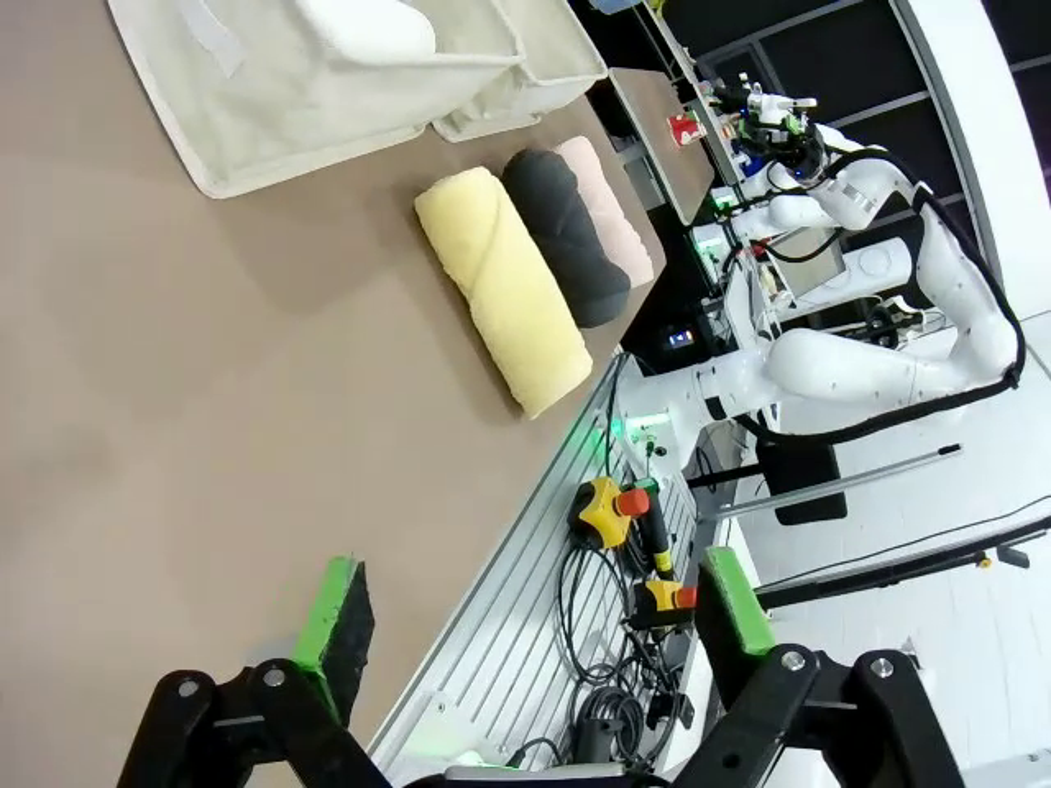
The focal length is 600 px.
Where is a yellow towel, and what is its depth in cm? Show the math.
Pixel: (501, 288)
Edge pixels: (447, 178), (564, 396)
Size in the image = √((564 − 447)² + (396 − 178)²) = 247 px
Actual size ≈ 20.9 cm
Distance = focal length × actual size / size in the image = 600 × 20.9 / 247 = 50.8 cm
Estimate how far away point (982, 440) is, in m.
3.045
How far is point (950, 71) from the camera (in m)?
2.847
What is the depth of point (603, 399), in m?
1.033
